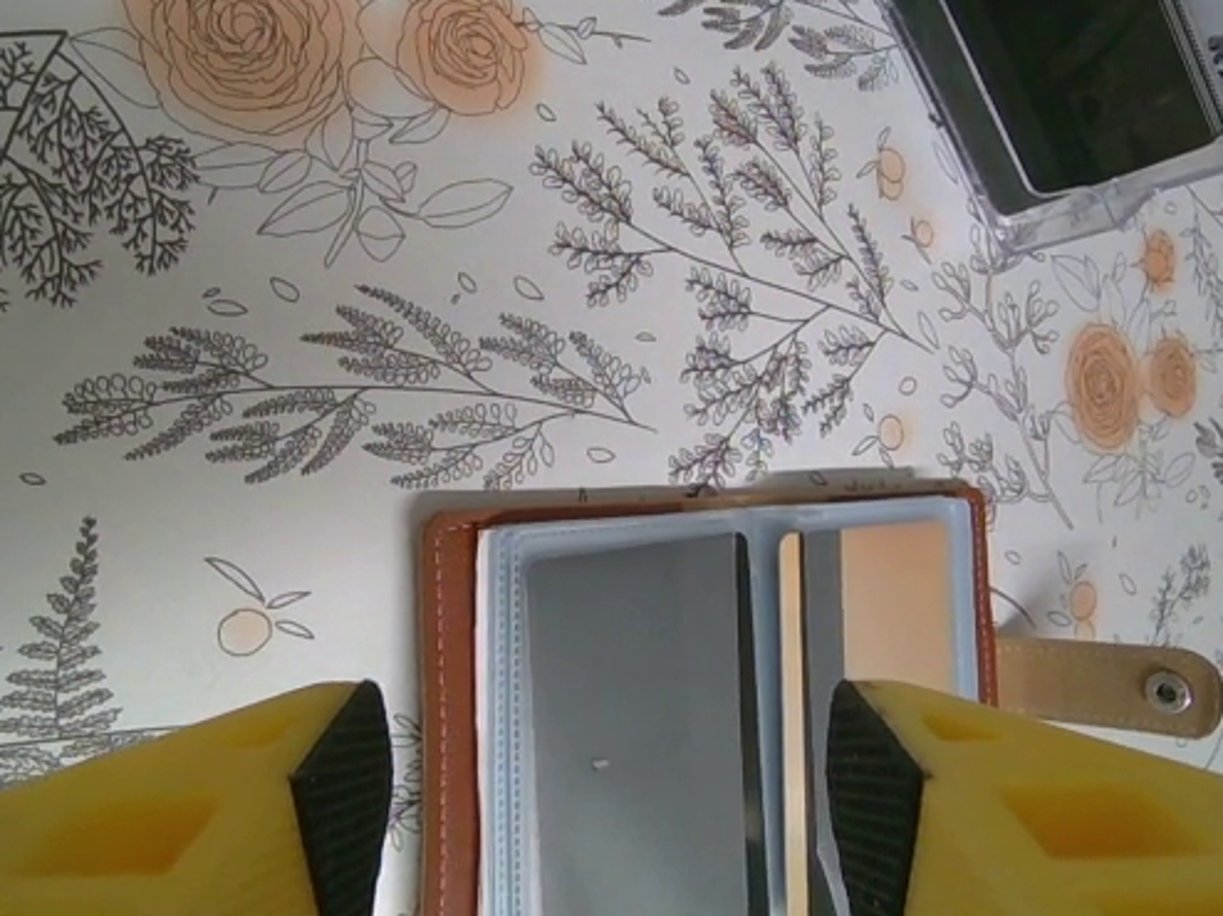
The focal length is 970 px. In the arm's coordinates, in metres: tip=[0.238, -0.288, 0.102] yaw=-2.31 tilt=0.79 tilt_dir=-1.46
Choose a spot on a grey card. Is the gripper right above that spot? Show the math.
Grey card: at (639, 632)
Spot straight below the gripper: (326, 620)
Gap right in the picture ≈ 0.058 m
Gap up in the picture ≈ -0.007 m
Picture right, in the arm's axes = (cos(yaw), sin(yaw)) = (cos(-2.31), sin(-2.31)) = (-0.674, -0.739)
Picture up, in the arm's axes = (-sin(yaw), cos(yaw)) = (0.739, -0.674)
Move = gap right · picture right + gap up · picture up = 0.058 · (-0.674, -0.739) + (-0.007) · (0.739, -0.674) = (-0.044, -0.038) m
Goal = tip + move = (0.238, -0.288) + (-0.044, -0.038) = (0.194, -0.326) m
Length of the move = √((-0.044)² + (-0.038)²) = 0.058 m
Lined up (within 0.02 m)? 0.058 ≥ 0.02, so no
